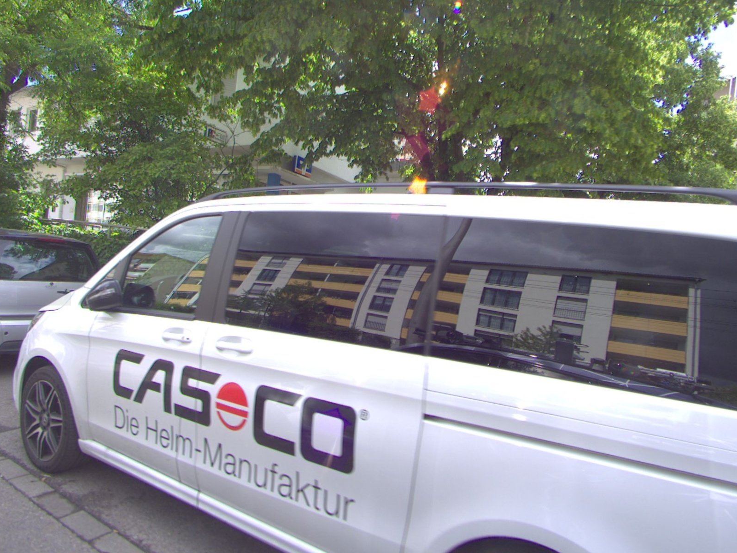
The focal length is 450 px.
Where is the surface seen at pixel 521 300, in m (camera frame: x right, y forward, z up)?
(0.52, 1.54, -0.08)

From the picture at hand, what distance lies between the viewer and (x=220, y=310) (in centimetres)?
226

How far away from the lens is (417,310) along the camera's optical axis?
171 centimetres

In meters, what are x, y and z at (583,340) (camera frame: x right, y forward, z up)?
(0.69, 1.45, -0.20)

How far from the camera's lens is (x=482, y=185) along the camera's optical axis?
1815 millimetres

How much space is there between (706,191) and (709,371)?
53 cm

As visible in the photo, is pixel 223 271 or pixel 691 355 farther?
pixel 223 271

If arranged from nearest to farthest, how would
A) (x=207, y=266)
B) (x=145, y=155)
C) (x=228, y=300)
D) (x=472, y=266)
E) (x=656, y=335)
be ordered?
1. (x=656, y=335)
2. (x=472, y=266)
3. (x=228, y=300)
4. (x=207, y=266)
5. (x=145, y=155)

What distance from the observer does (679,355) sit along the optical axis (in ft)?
4.33

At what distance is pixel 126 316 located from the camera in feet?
8.81

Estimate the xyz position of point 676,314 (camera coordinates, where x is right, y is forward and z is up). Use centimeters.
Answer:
(94, 138, -11)

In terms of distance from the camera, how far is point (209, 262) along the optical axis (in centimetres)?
239

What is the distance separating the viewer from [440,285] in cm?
164

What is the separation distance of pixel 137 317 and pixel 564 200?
2321 millimetres

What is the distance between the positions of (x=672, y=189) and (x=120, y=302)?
8.95 feet

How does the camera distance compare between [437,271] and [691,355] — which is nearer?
[691,355]

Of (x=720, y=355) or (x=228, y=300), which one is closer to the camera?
(x=720, y=355)

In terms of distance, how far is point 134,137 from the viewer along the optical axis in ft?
27.1

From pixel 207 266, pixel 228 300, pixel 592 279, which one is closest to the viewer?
pixel 592 279

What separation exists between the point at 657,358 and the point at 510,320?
443 millimetres

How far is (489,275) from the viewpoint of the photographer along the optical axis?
164 cm

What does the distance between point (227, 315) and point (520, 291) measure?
1.44 m

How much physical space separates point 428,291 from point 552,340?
1.54 ft
